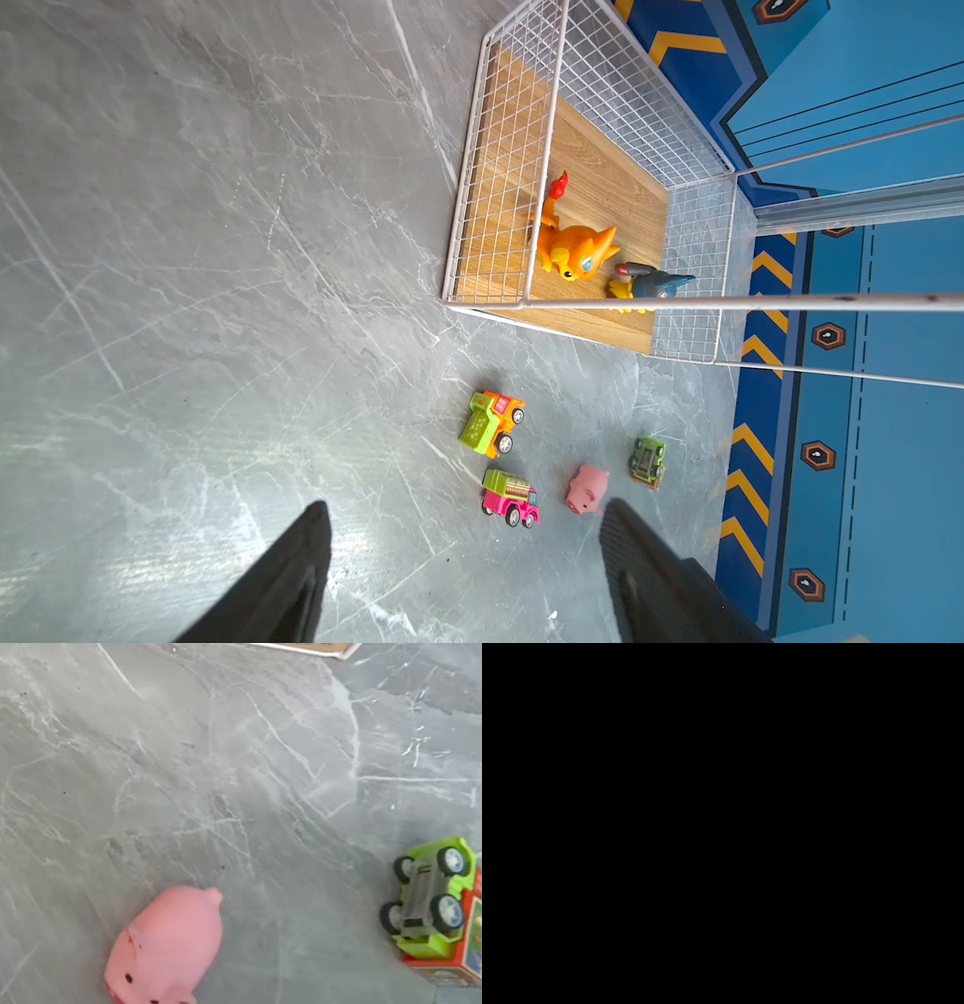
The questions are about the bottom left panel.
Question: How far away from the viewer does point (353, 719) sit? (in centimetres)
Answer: 26.4 cm.

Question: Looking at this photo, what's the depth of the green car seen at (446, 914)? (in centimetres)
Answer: That's 21.5 cm.

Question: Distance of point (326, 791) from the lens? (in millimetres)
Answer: 247 mm or so.

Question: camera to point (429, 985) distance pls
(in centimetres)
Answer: About 24.1 cm.

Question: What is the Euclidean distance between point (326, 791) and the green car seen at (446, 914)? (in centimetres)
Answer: Around 6.8 cm, point to point.

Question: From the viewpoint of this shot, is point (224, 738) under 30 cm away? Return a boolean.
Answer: True

